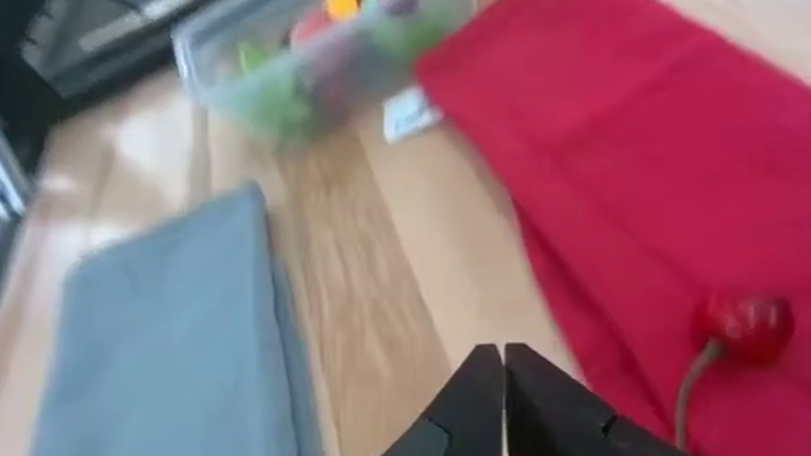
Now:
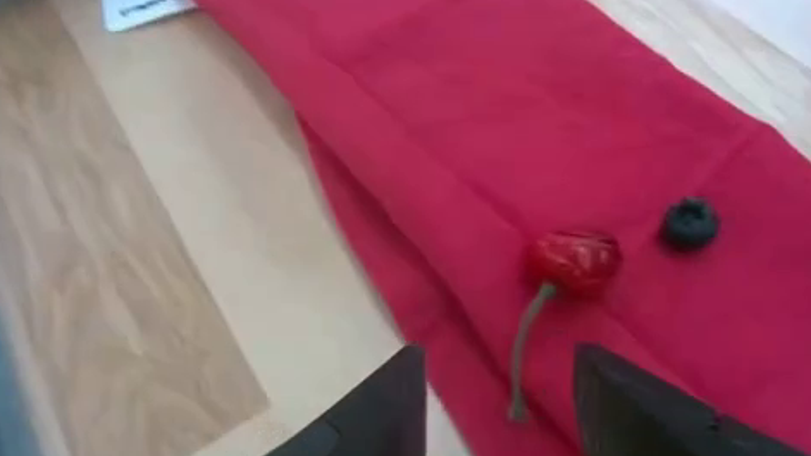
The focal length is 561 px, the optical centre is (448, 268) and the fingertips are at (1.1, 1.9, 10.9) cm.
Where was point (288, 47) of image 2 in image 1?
[508, 144]
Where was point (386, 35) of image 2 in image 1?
[589, 124]
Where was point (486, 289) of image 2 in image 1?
[658, 344]
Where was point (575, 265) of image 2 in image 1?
[743, 323]
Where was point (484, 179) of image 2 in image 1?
[668, 248]
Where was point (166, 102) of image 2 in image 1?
[420, 191]
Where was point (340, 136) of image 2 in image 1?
[542, 214]
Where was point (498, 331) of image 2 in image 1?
[666, 382]
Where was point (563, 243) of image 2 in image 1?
[732, 301]
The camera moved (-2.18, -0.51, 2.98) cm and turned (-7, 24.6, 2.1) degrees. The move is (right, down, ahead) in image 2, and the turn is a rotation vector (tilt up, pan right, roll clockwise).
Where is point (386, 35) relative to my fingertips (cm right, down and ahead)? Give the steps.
Same point in image 1: (589, 124)
Lens distortion: small
Corrected for the turn = (589, 124) rotated by (7, -24.6, -2.1) degrees = (338, 49)
Parallax in x = 338 - 386 = -48 px
Pixels from centre = 338 - 448 = -110 px
Depth = (focal length · move right - pixels from centre · move ahead) / parallax = (561 · (-2.18) - (-110) · 2.98) / (-48) = (-1222.98 - (-327.8)) / (-48) = -895.18 / (-48) = 18.6 cm
Right of the camera = (x - centre x) · depth / focal length = (386 - 448) · 18.6 / 561 = -2.1 cm
Down from the camera = (y - centre y) · depth / focal length = (35 - 268) · 18.6 / 561 = -7.7 cm
From the fingertips = (right, down, depth) - fingertips = (-2.1, -7.7, 18.6) - (1.1, 1.9, 10.9) = (-3.2, -9.6, 7.7) cm
If I closed now, would that point be between the fingertips? no
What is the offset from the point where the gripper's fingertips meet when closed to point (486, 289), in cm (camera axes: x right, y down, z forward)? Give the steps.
Same point in image 1: (658, 344)
Lens distortion: small
Corrected for the turn = (658, 344) rotated by (7, -24.6, -2.1) degrees = (408, 269)
Parallax in x = 408 - 486 = -78 px
Pixels from centre = 408 - 448 = -40 px
Depth = (focal length · move right - pixels from centre · move ahead) / parallax = (561 · (-2.18) - (-40) · 2.98) / (-78) = (-1222.98 - (-119.2)) / (-78) = -1103.78 / (-78) = 14.2 cm
Right of the camera = (x - centre x) · depth / focal length = (486 - 448) · 14.2 / 561 = 1.0 cm
Down from the camera = (y - centre y) · depth / focal length = (289 - 268) · 14.2 / 561 = 0.5 cm
From the fingertips = (right, down, depth) - fingertips = (1.0, 0.5, 14.2) - (1.1, 1.9, 10.9) = (-0.1, -1.4, 3.3) cm
If I closed now, would that point be between the fingertips? no
